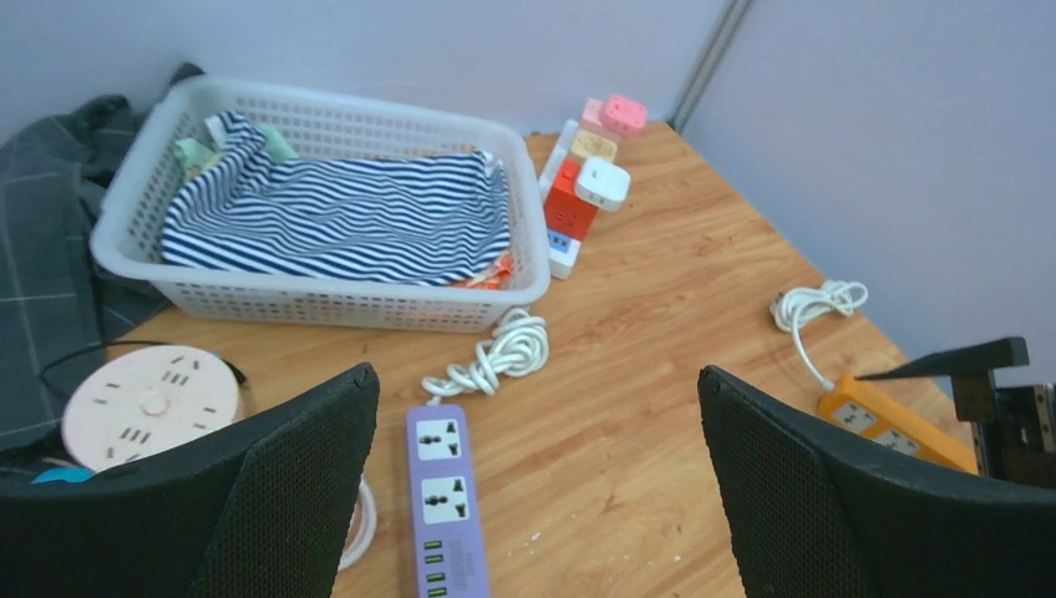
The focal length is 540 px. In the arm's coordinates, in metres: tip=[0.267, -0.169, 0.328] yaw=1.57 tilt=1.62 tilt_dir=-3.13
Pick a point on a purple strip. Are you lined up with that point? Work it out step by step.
Purple strip: pixel (445, 498)
Where the gripper would land if lowered straight down: below the picture
Gap right in the picture ≈ 0.001 m
Gap up in the picture ≈ 0.080 m
Picture right, in the arm's axes = (cos(yaw), sin(yaw)) = (cos(1.57), sin(1.57)) = (0.001, 1.000)
Picture up, in the arm's axes = (-sin(yaw), cos(yaw)) = (-1.000, 0.001)
Move = gap right * picture right + gap up * picture up = 0.001 * (0.001, 1.000) + 0.080 * (-1.000, 0.001) = (-0.080, 0.001) m
New position = tip + move = (0.267, -0.169) + (-0.080, 0.001) = (0.187, -0.168) m
Distance to move = sqrt((-0.080)^2 + 0.001^2) = 0.080 m
Lined up (within 0.02 m)? 0.080 >= 0.02, so no
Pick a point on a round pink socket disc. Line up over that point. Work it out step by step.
Round pink socket disc: pixel (151, 401)
Where the gripper would land if lowered straight down: below the picture
Gap right in the picture ≈ -0.210 m
Gap up in the picture ≈ 0.106 m
Picture right, in the arm's axes = (cos(yaw), sin(yaw)) = (cos(1.57), sin(1.57)) = (0.001, 1.000)
Picture up, in the arm's axes = (-sin(yaw), cos(yaw)) = (-1.000, 0.001)
Move = gap right * picture right + gap up * picture up = -0.210 * (0.001, 1.000) + 0.106 * (-1.000, 0.001) = (-0.106, -0.210) m
New position = tip + move = (0.267, -0.169) + (-0.106, -0.210) = (0.161, -0.379) m
Distance to move = sqrt((-0.106)^2 + (-0.210)^2) = 0.235 m
Lined up to begin with (within 0.02 m)? 0.235 >= 0.02, so no
